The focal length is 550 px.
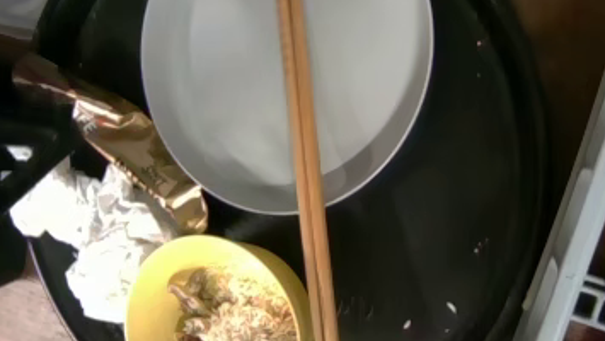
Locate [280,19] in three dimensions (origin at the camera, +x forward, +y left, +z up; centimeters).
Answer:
(33.2, 1.2, 8.6)

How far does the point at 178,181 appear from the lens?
14.20 inches

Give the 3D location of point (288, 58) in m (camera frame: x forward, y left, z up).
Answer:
(0.326, 0.007, 0.063)

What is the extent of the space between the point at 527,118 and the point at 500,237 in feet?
0.21

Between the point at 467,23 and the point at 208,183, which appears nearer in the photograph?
the point at 467,23

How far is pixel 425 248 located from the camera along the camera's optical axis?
0.31 meters

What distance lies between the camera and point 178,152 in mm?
361

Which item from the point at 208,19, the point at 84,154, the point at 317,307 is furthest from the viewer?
the point at 84,154

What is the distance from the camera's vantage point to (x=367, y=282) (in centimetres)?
32.7

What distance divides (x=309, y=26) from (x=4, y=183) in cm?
18.5

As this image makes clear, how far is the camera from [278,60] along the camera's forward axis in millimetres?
347

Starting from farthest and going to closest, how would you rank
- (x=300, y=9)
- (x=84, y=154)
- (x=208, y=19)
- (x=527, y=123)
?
(x=84, y=154)
(x=208, y=19)
(x=300, y=9)
(x=527, y=123)

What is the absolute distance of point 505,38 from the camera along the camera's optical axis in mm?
279

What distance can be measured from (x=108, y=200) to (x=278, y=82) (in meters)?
0.14

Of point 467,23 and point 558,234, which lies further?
point 467,23

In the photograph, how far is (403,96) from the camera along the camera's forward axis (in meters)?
0.31

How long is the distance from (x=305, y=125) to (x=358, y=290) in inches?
4.07

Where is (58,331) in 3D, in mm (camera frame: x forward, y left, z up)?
(443, 189, -126)

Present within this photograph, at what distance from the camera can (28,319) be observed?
45.6cm

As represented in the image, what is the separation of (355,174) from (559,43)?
13.0cm

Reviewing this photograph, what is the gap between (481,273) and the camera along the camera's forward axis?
29.7 cm

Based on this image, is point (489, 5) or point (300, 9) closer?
point (489, 5)

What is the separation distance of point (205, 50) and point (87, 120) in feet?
0.30
